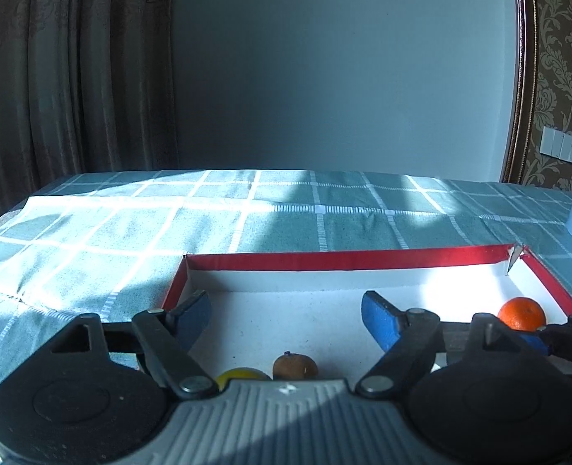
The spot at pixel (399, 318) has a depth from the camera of 10.4 cm.
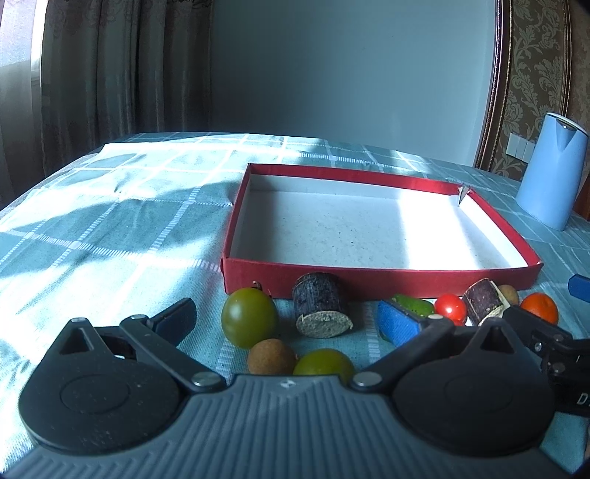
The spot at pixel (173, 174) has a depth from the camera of 36.8 cm.
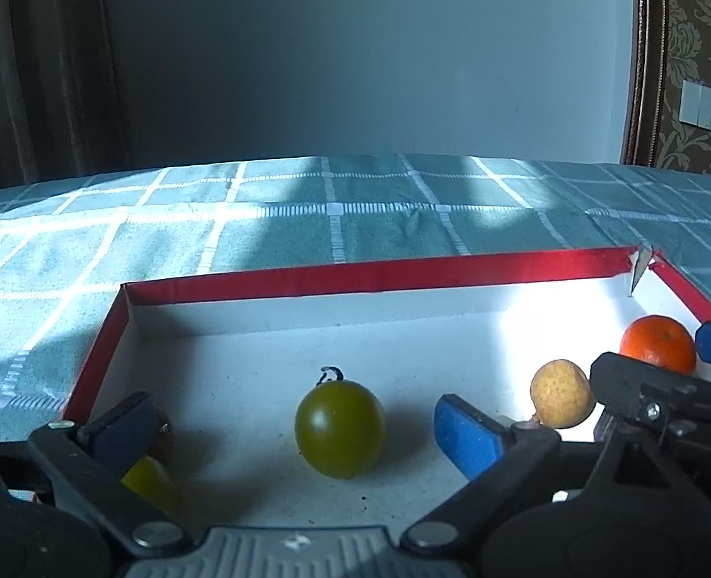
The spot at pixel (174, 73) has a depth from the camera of 98.7 cm.
